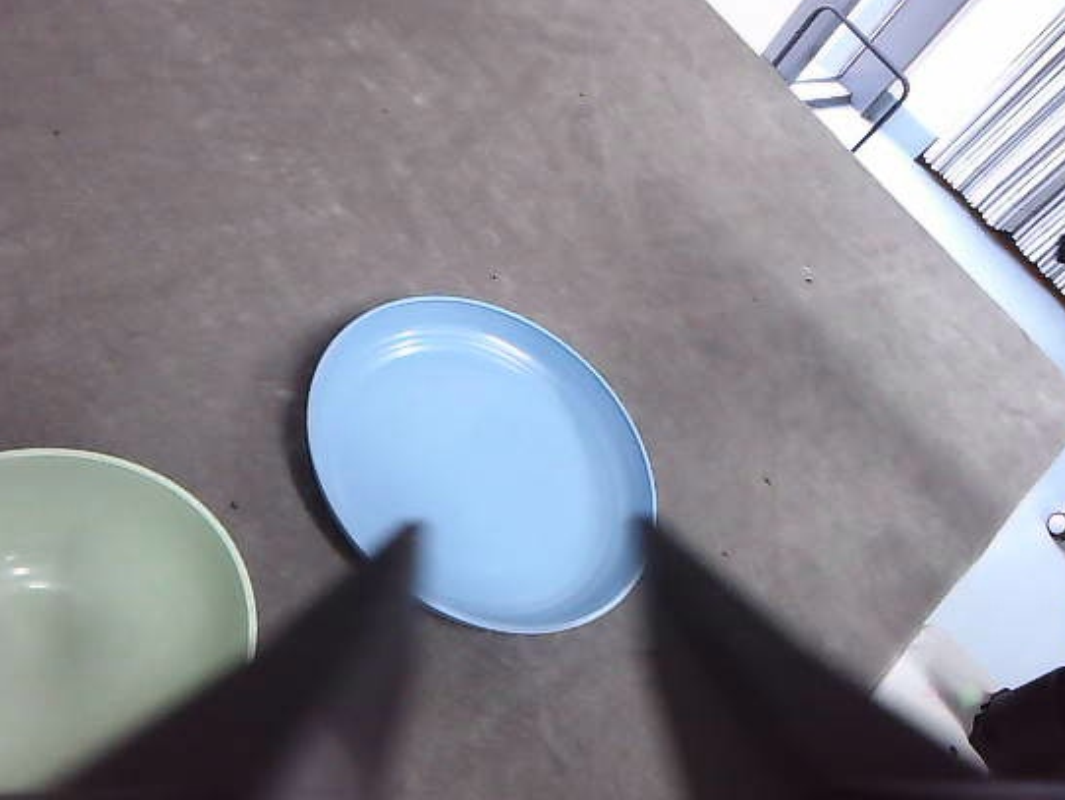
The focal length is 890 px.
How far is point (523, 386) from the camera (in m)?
0.527
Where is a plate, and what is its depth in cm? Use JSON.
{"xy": [478, 455], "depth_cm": 47.8}
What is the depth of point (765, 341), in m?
0.695
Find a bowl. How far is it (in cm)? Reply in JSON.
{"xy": [56, 612], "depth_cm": 34.5}
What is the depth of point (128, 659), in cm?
34.6
